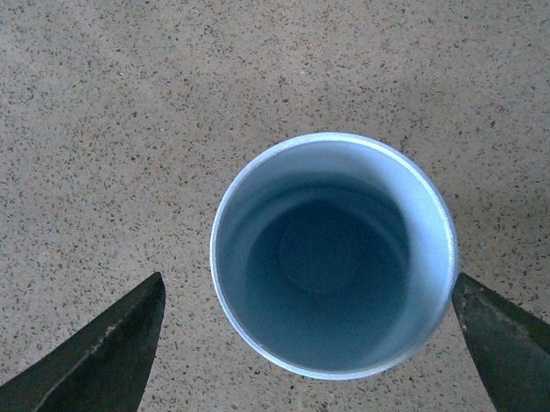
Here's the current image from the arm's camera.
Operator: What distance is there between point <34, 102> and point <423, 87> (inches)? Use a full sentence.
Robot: The 3D distance between point <34, 102> and point <423, 87> comes to 10.6 in.
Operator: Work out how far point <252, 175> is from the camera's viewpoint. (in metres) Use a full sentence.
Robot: In this image, the depth of point <252, 175> is roughly 0.115 m.
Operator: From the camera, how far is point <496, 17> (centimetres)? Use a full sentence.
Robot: Looking through the camera, point <496, 17> is about 22.8 cm away.
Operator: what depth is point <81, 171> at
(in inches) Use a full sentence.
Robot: Point <81, 171> has a depth from the camera of 9.3 in.
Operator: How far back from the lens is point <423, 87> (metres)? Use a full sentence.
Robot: Measured from the camera, point <423, 87> is 0.224 m away.
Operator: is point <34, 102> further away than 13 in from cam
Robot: No
